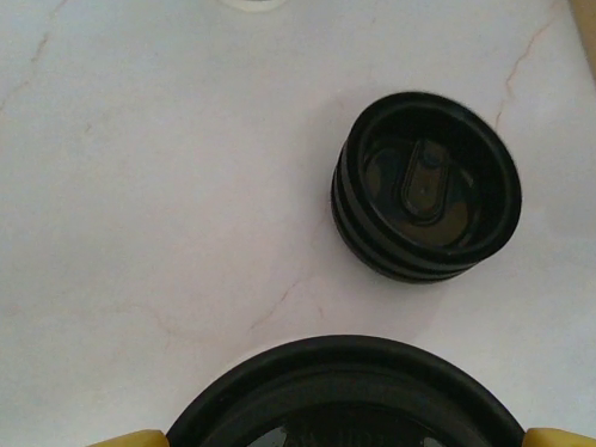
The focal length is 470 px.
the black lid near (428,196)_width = 8.9cm
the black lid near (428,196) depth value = 23.2cm
